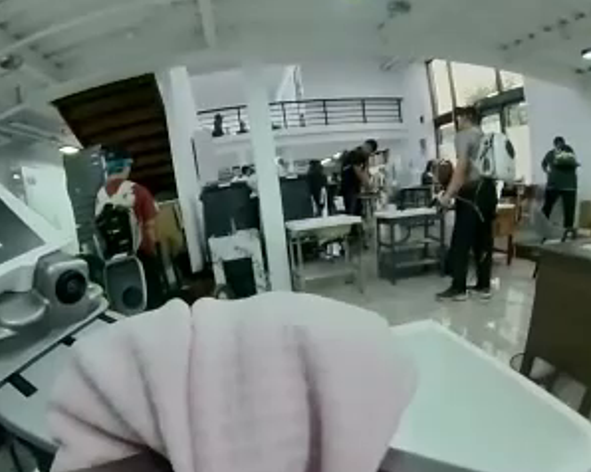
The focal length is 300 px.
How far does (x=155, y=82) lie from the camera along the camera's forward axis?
3296 millimetres

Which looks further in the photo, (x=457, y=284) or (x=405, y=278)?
(x=405, y=278)

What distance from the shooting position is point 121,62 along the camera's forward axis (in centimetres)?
264.0

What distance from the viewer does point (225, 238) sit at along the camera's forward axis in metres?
2.623

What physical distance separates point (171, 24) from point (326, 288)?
10.215 ft

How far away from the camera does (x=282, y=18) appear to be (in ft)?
9.124

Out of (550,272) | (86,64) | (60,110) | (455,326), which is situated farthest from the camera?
(60,110)

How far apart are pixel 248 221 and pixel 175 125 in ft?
4.384

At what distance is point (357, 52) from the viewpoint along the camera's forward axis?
10.390 ft

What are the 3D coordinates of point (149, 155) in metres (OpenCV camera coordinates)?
(-2.023, -1.184, 3.965)

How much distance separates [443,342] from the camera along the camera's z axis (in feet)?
3.049

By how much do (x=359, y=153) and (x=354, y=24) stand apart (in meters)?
1.700

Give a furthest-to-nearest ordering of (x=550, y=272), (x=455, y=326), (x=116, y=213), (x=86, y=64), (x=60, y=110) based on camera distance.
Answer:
1. (x=60, y=110)
2. (x=86, y=64)
3. (x=455, y=326)
4. (x=116, y=213)
5. (x=550, y=272)

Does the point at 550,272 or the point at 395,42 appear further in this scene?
the point at 395,42

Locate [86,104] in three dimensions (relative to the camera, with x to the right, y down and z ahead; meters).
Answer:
(-2.509, -1.719, 3.144)

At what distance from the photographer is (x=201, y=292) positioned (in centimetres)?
305.5

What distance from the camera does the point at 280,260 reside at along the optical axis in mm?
3174

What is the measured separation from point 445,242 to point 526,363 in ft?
7.603

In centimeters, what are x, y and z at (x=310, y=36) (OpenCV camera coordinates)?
(18.2, -216.8, 305.4)

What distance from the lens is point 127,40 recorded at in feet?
8.233

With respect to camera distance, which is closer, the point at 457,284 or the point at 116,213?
the point at 116,213

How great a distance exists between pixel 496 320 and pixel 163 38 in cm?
402.4

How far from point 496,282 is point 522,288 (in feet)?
0.941
